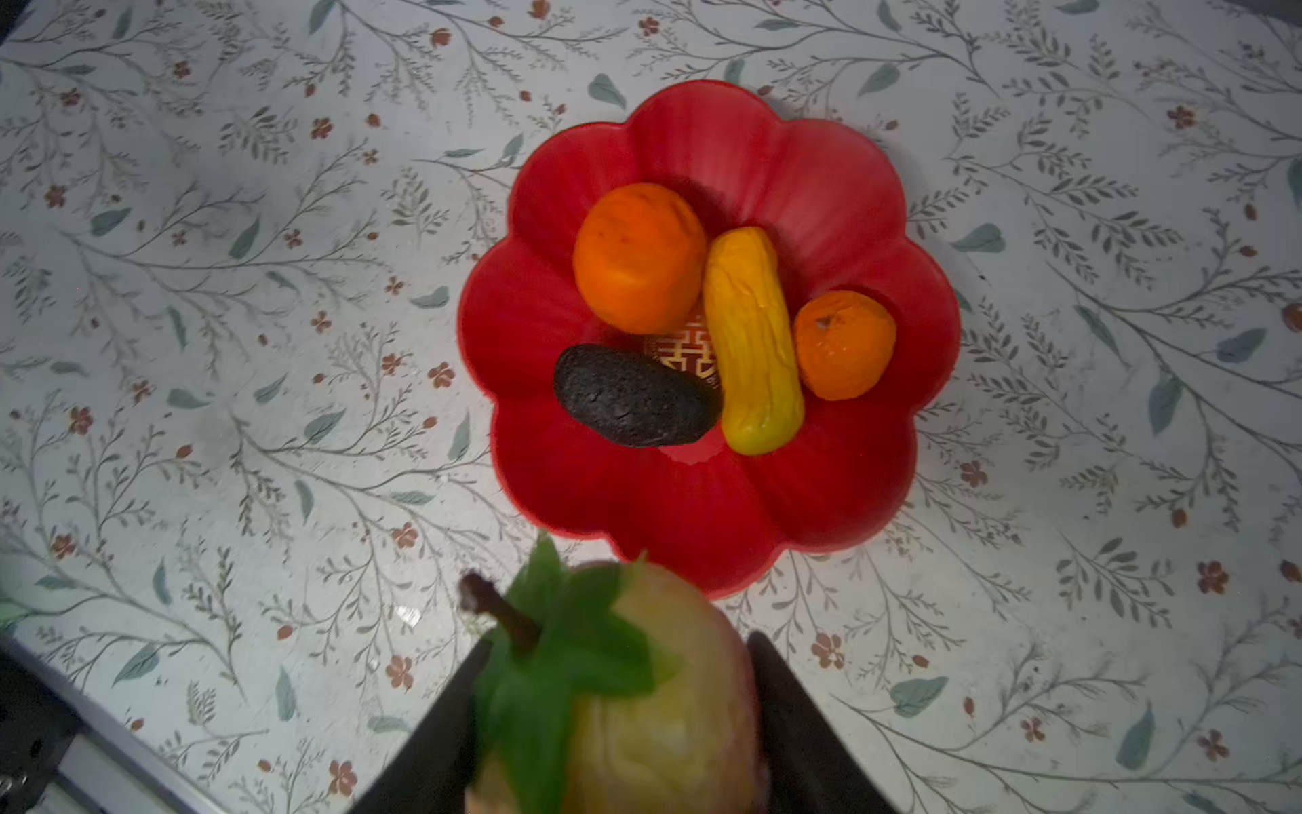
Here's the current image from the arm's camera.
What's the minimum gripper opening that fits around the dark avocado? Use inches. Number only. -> 1.9
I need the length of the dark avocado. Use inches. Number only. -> 3.5
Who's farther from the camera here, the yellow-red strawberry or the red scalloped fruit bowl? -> red scalloped fruit bowl
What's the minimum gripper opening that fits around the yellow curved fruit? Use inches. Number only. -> 1.7
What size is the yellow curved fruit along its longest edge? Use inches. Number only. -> 4.5
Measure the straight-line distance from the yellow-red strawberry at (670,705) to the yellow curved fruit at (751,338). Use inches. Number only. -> 7.7
